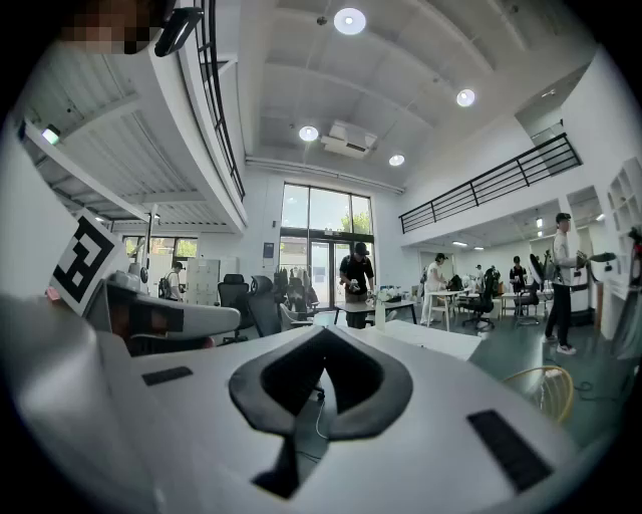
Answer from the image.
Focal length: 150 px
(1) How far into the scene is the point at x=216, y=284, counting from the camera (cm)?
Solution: It's 340.6 cm away.
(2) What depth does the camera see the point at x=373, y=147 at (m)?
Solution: Close to 5.022 m.
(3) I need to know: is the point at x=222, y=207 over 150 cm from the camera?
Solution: Yes.
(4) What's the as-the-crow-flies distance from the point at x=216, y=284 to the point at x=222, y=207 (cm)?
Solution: Best guess: 214.2 cm.
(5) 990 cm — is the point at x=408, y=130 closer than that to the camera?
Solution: Yes.
